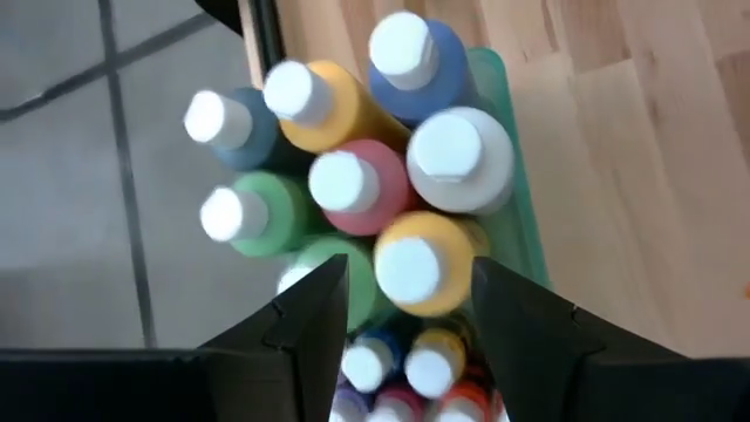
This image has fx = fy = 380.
the white bottle at (x=459, y=152) grip opening - 5 centimetres.
greater camera distance (the white cap at (x=404, y=58), the green bottle at (x=261, y=215)) - The green bottle.
farther object (the white bottle at (x=459, y=152) | the small mustard-yellow paint bottle at (x=326, y=110)) - The small mustard-yellow paint bottle.
camera range to the pink bottle at (x=363, y=192) - 17 centimetres.
